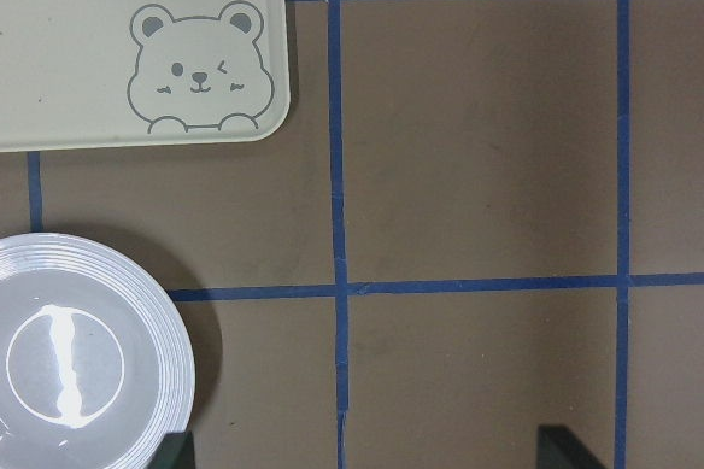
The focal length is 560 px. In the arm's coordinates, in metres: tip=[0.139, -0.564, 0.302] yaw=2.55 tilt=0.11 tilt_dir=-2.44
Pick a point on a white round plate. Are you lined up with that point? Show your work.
White round plate: pixel (65, 368)
Spot straight below the gripper: (325, 308)
Offset right in the picture: about -0.213 m
Offset up in the picture: about -0.045 m
Picture right, in the arm's axes = (cos(yaw), sin(yaw)) = (cos(2.55), sin(2.55)) = (-0.830, 0.558)
Picture up, in the arm's axes = (-sin(yaw), cos(yaw)) = (-0.558, -0.830)
Move = offset right * picture right + offset up * picture up = -0.213 * (-0.830, 0.558) + (-0.045) * (-0.558, -0.830) = (0.202, -0.082) m
New position = tip + move = (0.139, -0.564) + (0.202, -0.082) = (0.341, -0.646) m
Distance to move = sqrt(0.202^2 + (-0.082)^2) = 0.218 m
Lined up (within 0.02 m)? 0.218 >= 0.02, so no
